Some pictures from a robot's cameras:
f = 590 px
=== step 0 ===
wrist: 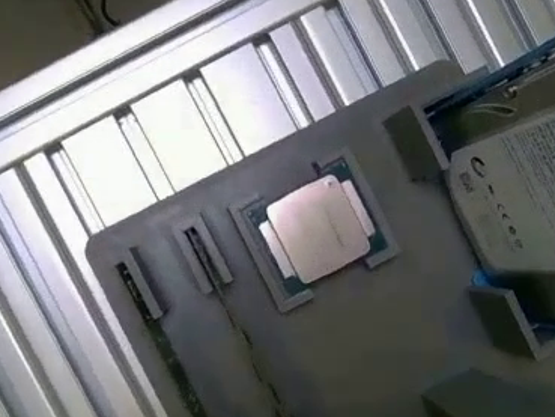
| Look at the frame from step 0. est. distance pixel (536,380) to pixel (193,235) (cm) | 18.6 |
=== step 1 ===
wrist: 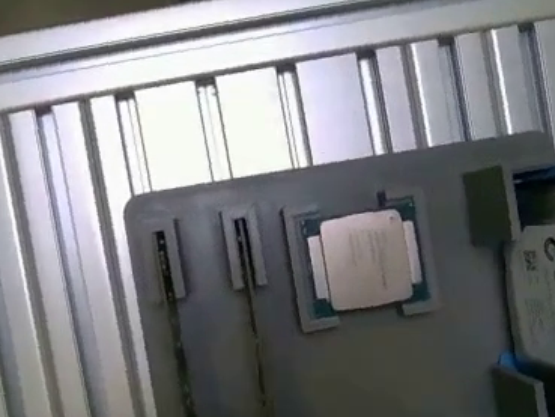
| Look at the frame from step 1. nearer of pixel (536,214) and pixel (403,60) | pixel (536,214) |
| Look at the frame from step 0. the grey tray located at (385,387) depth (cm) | 29.5 |
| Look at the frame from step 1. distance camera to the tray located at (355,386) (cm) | 28.2 |
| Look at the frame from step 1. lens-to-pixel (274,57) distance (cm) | 29.7 |
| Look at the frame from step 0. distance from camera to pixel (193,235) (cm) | 26.6 |
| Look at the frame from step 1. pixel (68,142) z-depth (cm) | 28.3 |
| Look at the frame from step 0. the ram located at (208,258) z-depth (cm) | 26.9 |
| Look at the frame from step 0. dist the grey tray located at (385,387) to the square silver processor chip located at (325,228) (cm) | 8.6 |
